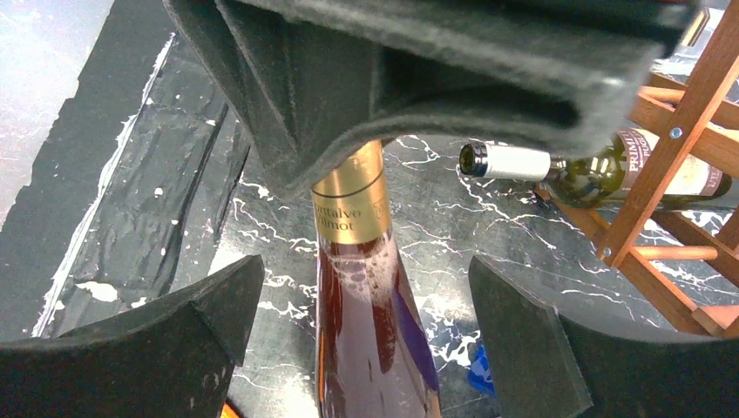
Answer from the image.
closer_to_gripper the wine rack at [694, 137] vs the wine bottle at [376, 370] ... wine bottle
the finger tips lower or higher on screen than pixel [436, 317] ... higher
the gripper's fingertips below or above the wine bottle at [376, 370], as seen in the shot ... above
